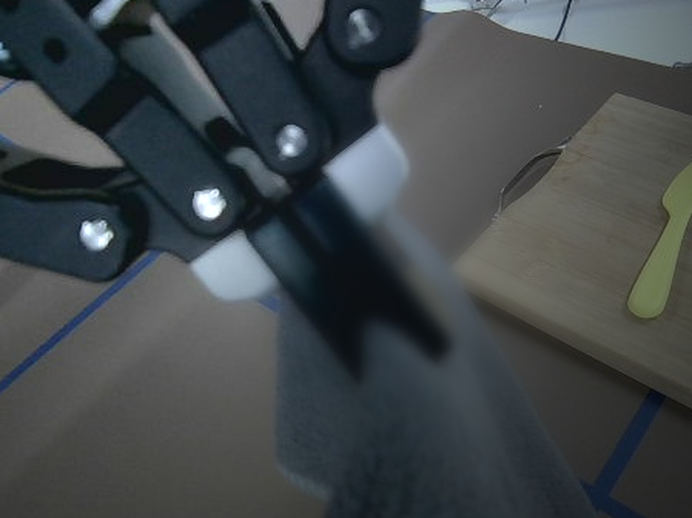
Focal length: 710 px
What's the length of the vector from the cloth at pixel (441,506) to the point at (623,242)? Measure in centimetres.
Roughly 44.4 centimetres
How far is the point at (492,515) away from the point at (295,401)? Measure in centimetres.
Roughly 7.7 centimetres
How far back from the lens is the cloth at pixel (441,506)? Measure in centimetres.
Roughly 10.5 centimetres
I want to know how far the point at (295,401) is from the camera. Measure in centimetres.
Roughly 17.6 centimetres
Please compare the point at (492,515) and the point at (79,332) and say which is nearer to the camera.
The point at (492,515)
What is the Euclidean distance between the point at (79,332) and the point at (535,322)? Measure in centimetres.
Roughly 35.7 centimetres
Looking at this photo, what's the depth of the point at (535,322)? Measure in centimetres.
Roughly 48.8 centimetres
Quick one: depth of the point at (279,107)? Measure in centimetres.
Roughly 11.6 centimetres
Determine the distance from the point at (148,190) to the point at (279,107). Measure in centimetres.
Roughly 2.8 centimetres
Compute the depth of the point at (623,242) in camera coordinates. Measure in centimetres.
Roughly 50.8 centimetres
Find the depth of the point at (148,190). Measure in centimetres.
Roughly 12.3 centimetres
